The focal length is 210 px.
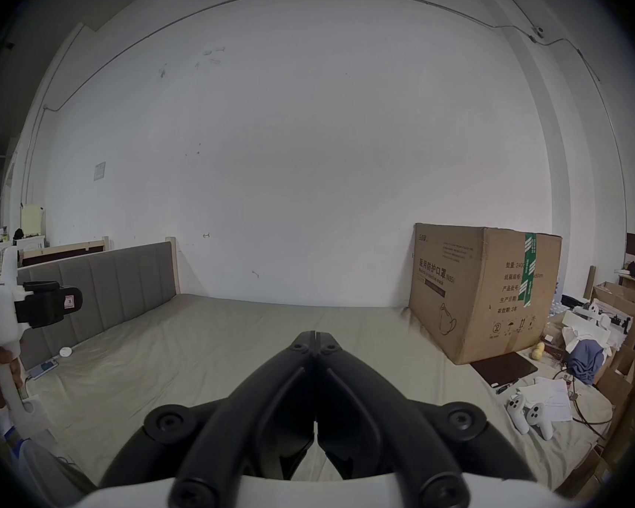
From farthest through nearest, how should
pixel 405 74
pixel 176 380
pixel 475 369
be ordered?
1. pixel 405 74
2. pixel 475 369
3. pixel 176 380

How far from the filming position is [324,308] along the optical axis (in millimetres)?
1160

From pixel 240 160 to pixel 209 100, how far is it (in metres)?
0.579

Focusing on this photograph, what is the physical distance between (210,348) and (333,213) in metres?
0.897

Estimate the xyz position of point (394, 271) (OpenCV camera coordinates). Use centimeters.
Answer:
(44.8, 10.4, 118.0)

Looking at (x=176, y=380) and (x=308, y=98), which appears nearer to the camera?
(x=176, y=380)

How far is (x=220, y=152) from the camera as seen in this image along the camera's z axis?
113.0 cm

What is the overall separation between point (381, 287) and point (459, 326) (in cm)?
58.4

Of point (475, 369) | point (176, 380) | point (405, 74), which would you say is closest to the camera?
point (176, 380)

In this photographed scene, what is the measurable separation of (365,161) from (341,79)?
0.585 m

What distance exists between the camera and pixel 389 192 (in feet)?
3.650

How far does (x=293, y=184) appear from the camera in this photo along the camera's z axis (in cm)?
114.0

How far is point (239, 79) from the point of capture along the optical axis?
3.431 ft

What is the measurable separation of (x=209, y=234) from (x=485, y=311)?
4.755 feet

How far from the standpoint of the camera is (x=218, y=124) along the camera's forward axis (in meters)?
1.102

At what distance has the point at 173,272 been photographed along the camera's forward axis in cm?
120.9

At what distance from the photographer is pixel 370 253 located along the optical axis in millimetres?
1173

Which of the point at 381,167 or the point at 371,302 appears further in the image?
the point at 371,302

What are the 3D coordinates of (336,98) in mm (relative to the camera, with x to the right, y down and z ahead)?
(121, -930, 1043)

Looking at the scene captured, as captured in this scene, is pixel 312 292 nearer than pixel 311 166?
No

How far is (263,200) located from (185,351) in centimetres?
87.7

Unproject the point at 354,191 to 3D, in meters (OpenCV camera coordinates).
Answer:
(0.209, -0.346, 1.125)

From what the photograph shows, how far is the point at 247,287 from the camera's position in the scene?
124.4cm
